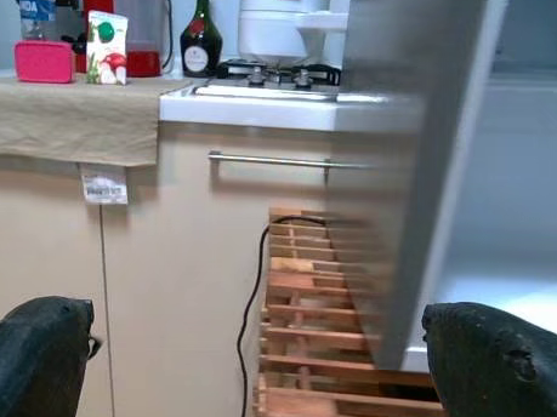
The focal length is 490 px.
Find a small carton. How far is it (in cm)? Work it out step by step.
Location: (106, 49)
Edges: (88, 47), (125, 48)
Span in pixels = sqrt((125 - 88)**2 + (48 - 47)**2) = 37 px
Actual span ~ 6.5 cm
Depth = focal length * actual span / span in pixels = 490 * 6.5 / 37 = 86.1 cm
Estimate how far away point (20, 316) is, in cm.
8.1
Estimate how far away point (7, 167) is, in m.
0.83
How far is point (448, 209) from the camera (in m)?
0.34
